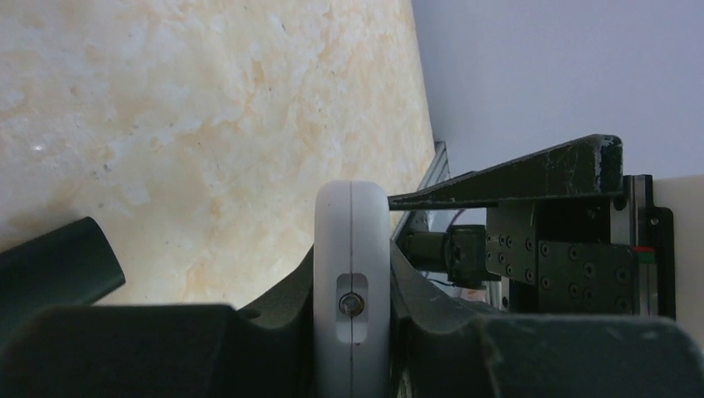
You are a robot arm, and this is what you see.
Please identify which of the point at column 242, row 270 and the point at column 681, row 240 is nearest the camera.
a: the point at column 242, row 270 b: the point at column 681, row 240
b
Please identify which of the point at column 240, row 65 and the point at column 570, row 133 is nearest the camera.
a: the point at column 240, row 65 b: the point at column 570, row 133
a
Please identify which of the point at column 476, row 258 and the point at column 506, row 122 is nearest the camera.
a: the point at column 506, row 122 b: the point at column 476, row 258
b
